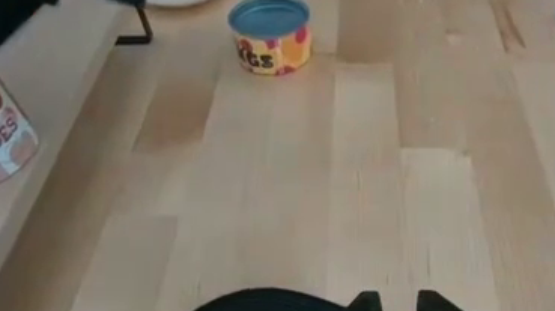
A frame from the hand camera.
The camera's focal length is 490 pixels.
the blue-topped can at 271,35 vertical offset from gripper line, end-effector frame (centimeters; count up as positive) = +6.5
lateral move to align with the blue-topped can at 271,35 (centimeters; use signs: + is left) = +7.1
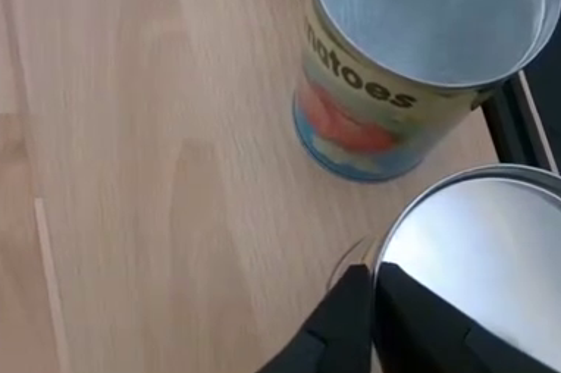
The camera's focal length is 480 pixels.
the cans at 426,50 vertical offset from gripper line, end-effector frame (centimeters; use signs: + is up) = +5.2
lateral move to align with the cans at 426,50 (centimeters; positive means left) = -1.4
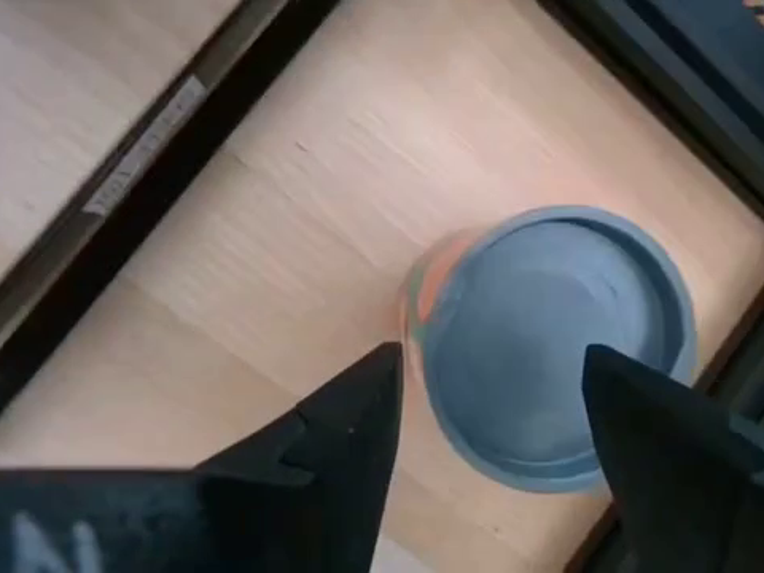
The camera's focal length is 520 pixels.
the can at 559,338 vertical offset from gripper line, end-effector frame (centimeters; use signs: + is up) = +0.4
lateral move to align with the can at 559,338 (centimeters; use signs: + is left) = -1.5
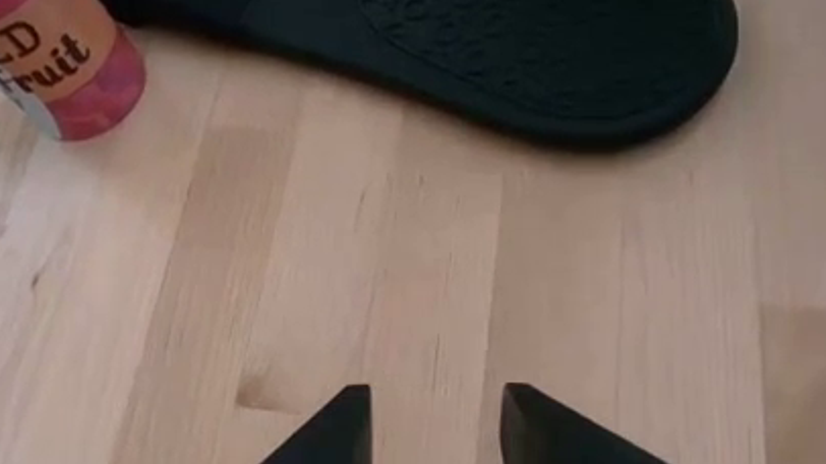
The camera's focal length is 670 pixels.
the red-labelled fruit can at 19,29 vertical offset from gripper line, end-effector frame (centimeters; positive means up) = +6.9
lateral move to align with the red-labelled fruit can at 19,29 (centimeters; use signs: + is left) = +15.9
